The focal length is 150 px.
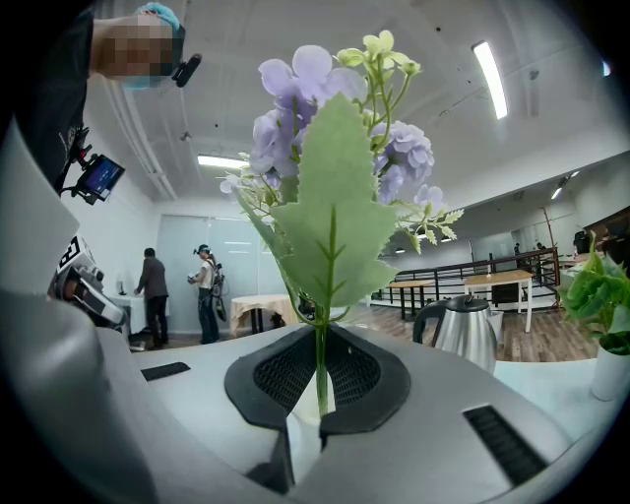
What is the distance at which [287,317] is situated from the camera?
86.90 inches

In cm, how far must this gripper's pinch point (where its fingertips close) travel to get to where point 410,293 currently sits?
360.9

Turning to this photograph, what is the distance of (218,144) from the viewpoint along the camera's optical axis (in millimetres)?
2074

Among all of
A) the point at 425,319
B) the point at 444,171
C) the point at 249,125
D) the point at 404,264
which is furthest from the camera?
the point at 404,264

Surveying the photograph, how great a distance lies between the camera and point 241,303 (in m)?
2.04

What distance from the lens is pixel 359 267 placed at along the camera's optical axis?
8.1cm

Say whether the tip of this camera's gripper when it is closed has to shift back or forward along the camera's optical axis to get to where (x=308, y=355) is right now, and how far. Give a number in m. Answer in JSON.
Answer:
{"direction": "back", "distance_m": 0.020}

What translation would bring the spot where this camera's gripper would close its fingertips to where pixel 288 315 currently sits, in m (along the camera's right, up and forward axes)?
(-0.500, -0.943, 2.120)

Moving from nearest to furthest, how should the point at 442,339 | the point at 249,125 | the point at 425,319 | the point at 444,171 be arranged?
the point at 442,339 → the point at 425,319 → the point at 249,125 → the point at 444,171

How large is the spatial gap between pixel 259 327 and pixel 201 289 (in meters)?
1.24

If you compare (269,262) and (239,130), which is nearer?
(239,130)

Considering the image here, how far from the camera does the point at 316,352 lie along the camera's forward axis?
3.73 inches

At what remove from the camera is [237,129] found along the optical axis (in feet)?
6.46

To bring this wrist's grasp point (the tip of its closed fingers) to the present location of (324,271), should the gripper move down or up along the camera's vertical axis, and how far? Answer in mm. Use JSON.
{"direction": "up", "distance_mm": 43}

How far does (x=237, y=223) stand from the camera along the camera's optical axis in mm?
3245

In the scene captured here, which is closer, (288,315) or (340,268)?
(340,268)

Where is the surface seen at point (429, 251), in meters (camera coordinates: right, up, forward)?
(3.186, 0.034, 3.807)

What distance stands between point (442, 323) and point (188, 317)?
3.66 metres

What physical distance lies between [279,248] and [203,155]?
9.907 feet

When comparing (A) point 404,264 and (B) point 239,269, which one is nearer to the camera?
(B) point 239,269

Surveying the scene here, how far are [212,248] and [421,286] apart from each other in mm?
4400

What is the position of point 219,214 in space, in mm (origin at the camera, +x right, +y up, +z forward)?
(-2371, 898, 3015)

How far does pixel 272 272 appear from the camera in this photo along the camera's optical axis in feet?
11.49

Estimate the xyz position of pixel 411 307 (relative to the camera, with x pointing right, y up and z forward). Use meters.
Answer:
(2.019, -1.222, 2.902)

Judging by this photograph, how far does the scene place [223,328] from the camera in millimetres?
2502

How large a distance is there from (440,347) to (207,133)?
3547 mm

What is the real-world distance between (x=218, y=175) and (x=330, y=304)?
380.1cm
